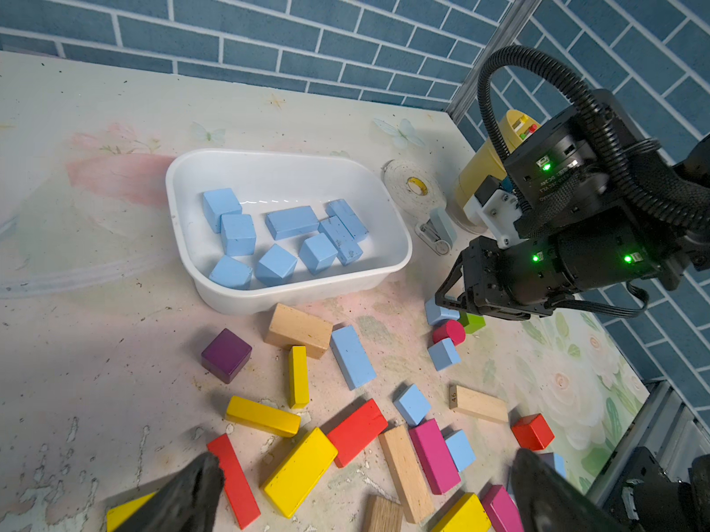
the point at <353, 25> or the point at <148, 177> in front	the point at <148, 177>
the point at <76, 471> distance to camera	203 mm
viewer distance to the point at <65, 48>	396 mm
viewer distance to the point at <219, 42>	465 mm
